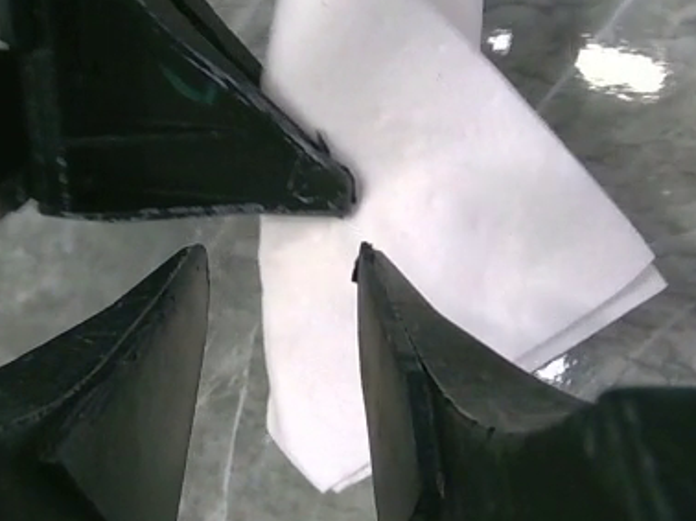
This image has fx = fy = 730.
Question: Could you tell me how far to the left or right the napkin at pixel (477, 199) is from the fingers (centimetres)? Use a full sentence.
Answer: Relative to the jaws, the side-to-side position of the napkin at pixel (477, 199) is 5.0 cm to the right.

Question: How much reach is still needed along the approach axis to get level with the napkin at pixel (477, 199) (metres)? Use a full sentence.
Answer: In the gripper's forward direction, the gap from the tips to the napkin at pixel (477, 199) measures 0.036 m.

